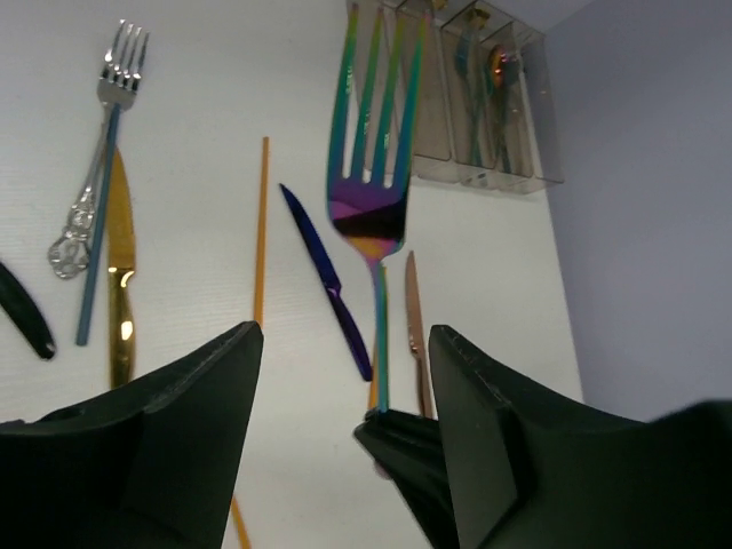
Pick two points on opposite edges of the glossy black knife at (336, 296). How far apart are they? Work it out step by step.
Actual size ≈ 20.1 cm
Edge pixels: (291, 191), (371, 376)
Apparent size = sqrt((371 - 291)^2 + (376 - 191)^2) = 202 px
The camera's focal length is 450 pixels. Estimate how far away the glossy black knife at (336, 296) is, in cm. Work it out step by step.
Distance from the camera = focal length * actual size / apparent size = 450 * 20.1 / 202 = 44.8 cm
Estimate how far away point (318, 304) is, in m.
0.44
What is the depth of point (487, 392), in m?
0.09
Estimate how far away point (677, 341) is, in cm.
63.0
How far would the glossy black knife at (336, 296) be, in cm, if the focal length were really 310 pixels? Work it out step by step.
Distance from the camera = focal length * actual size / apparent size = 310 * 20.1 / 202 = 30.8 cm
